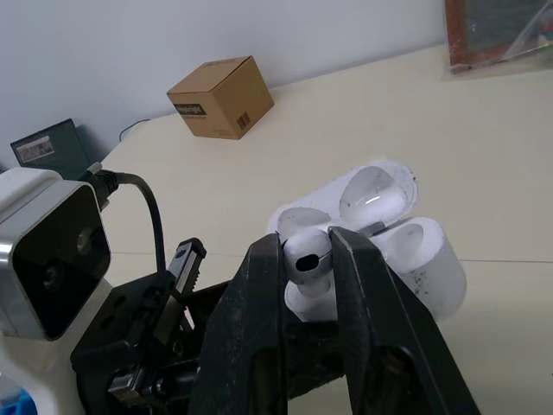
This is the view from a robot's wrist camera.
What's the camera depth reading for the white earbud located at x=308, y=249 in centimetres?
9.4 cm
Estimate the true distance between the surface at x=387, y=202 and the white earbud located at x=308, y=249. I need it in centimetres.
3.8 cm
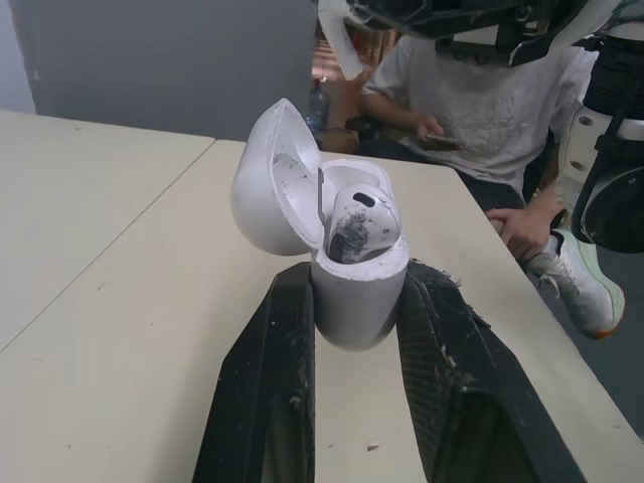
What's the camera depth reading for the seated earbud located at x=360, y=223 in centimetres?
7.6 cm
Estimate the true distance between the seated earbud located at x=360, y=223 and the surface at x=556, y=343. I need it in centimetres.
30.2 cm
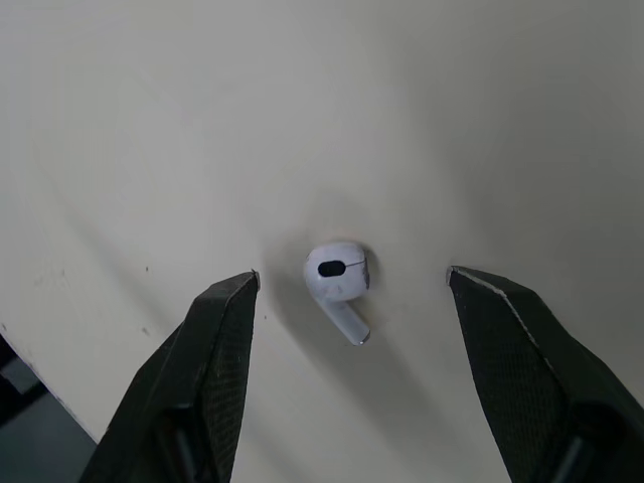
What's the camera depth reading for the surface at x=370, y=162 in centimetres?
9.7 cm
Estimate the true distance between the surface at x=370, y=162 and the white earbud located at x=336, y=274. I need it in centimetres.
2.9 cm
